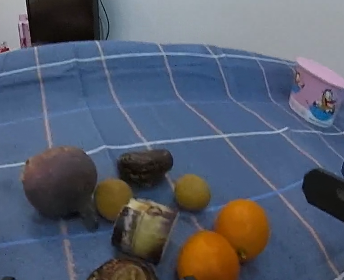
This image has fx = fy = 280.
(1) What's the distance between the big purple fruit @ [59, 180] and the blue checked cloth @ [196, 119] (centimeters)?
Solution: About 20.5 cm
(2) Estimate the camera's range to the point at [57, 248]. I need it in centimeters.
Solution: About 14.5 cm
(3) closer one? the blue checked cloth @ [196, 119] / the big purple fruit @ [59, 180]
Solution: The big purple fruit
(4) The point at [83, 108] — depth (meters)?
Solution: About 0.312 m
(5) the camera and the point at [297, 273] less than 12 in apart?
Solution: Yep
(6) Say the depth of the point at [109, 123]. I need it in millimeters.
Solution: About 288 mm
